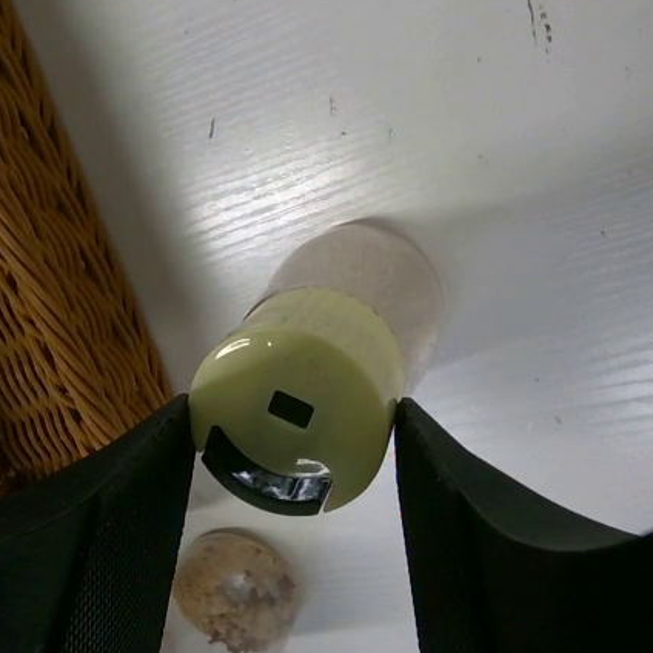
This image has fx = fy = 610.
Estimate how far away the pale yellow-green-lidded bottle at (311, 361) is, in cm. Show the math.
Actual span ≈ 3.9 cm
Opposite edges: (241, 326), (396, 404)
Span in the image = √((396 - 241)² + (404 - 326)²) = 174 px
Distance = focal length · actual span / span in the image = 610 · 3.9 / 174 = 13.7 cm
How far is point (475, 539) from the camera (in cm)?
7.2
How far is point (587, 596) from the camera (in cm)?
4.8
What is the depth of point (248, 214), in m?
0.23
